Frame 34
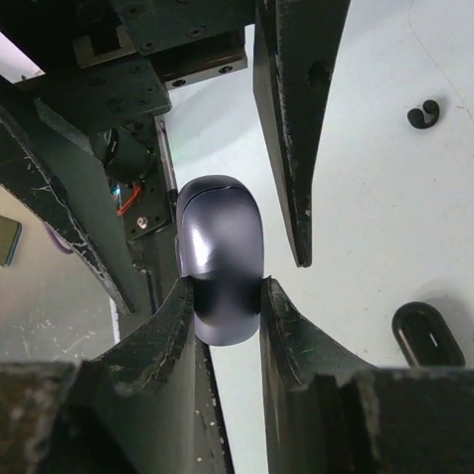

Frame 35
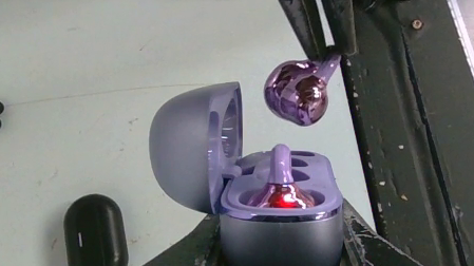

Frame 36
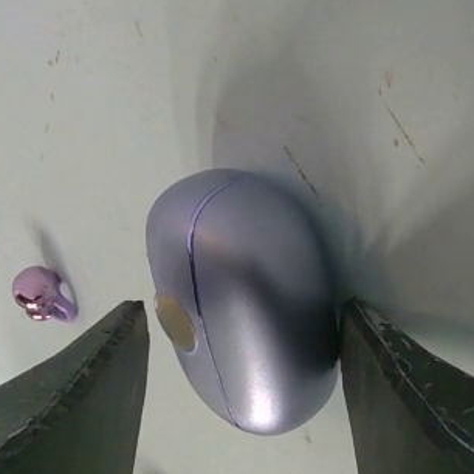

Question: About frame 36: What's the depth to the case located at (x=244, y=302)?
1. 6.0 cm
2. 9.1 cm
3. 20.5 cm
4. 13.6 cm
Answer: 4

